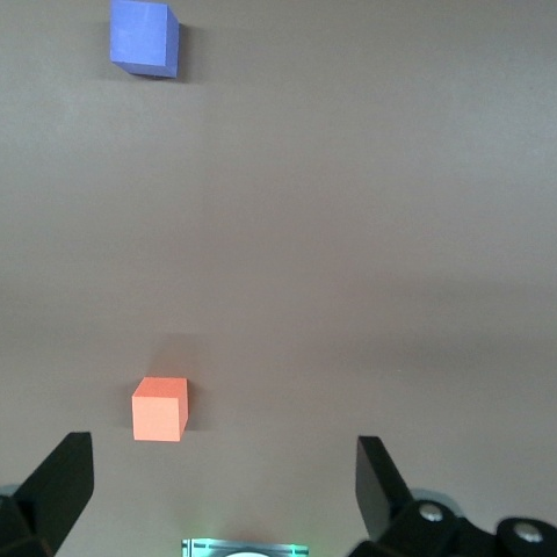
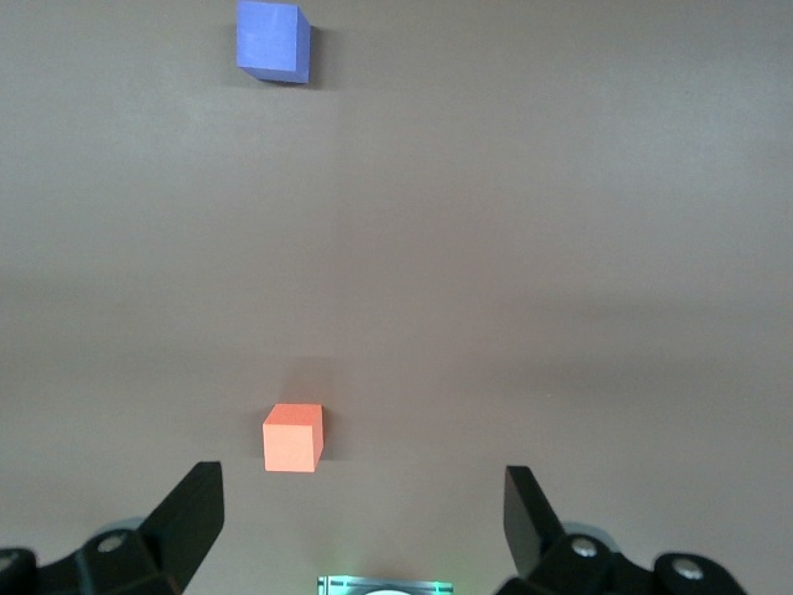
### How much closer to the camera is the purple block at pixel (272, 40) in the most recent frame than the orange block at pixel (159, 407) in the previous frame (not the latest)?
0.099 metres.

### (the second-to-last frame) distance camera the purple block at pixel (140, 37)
0.471 metres.

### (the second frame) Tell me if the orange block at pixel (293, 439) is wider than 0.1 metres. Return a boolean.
False

